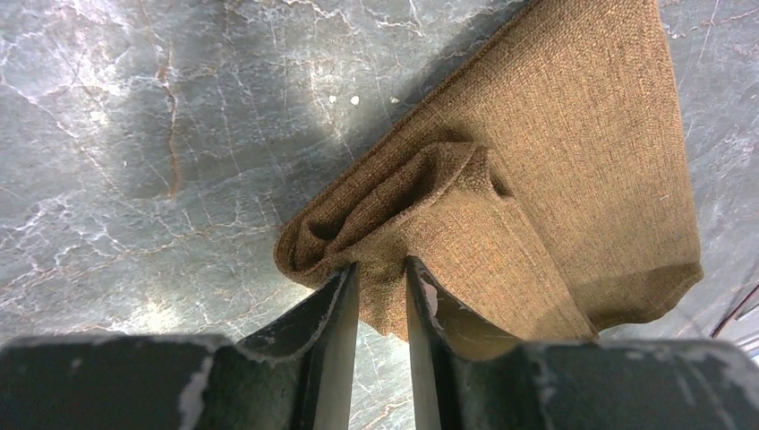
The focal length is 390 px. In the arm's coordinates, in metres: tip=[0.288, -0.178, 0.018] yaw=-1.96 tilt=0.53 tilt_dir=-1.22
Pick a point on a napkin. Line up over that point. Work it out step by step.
Napkin: at (555, 161)
Spot straight below the gripper: (379, 263)
Error right in the image ≈ 0.080 m
Error up in the image ≈ 0.029 m
Image right, in the arm's axes = (cos(yaw), sin(yaw)) = (cos(-1.96), sin(-1.96)) = (-0.379, -0.925)
Image up, in the arm's axes = (-sin(yaw), cos(yaw)) = (0.925, -0.379)
Move = error right × image right + error up × image up = 0.080 × (-0.379, -0.925) + 0.029 × (0.925, -0.379) = (-0.003, -0.085) m
Goal = tip + move = (0.288, -0.178) + (-0.003, -0.085) = (0.285, -0.263) m
Distance to move = √((-0.003)² + (-0.085)²) = 0.085 m
Lined up before the move (within 0.02 m)? 0.085 ≥ 0.02, so no
